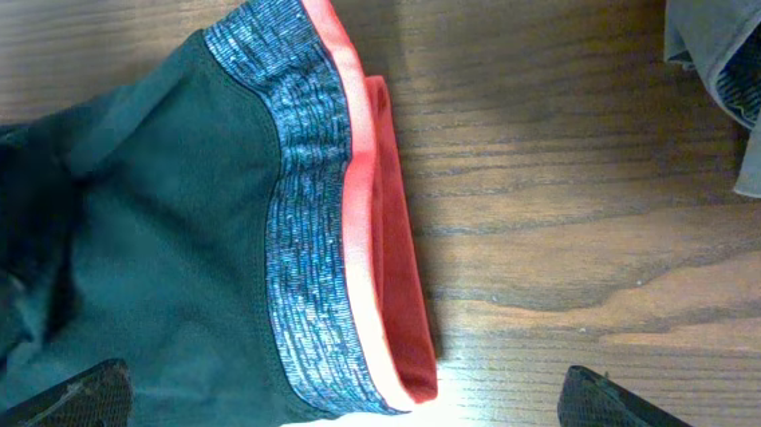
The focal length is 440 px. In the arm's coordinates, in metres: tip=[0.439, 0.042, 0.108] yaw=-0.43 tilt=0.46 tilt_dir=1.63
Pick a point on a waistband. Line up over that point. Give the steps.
Waistband: pixel (310, 229)
Going straight down, the gripper lands at: (385, 332)
Gap right in the picture ≈ -0.031 m
Gap up in the picture ≈ 0.036 m
Picture right, in the arm's axes = (cos(yaw), sin(yaw)) = (cos(-0.43), sin(-0.43)) = (0.909, -0.417)
Picture up, in the arm's axes = (-sin(yaw), cos(yaw)) = (0.417, 0.909)
Move = gap right × picture right + gap up × picture up = -0.031 × (0.909, -0.417) + 0.036 × (0.417, 0.909) = (-0.013, 0.046) m
New position = tip + move = (0.439, 0.042) + (-0.013, 0.046) = (0.426, 0.088) m
Length of the move = √((-0.013)² + 0.046²) = 0.048 m
Already lined up (within 0.02 m)? 0.048 ≥ 0.02, so no
